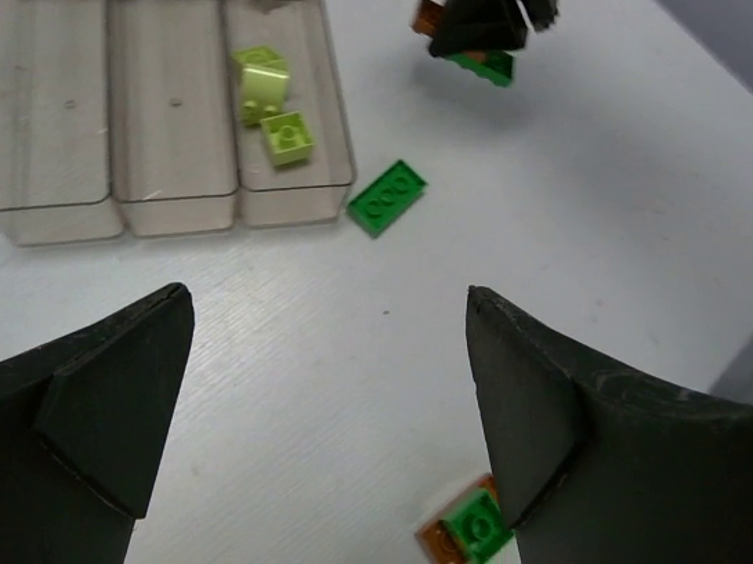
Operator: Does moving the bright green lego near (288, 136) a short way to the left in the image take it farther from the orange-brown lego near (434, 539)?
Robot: yes
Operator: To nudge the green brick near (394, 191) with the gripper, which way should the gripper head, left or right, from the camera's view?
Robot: right
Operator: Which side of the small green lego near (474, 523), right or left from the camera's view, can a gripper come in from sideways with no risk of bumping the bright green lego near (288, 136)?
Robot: right
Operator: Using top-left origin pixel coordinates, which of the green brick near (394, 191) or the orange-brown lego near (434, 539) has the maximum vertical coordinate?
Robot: the orange-brown lego
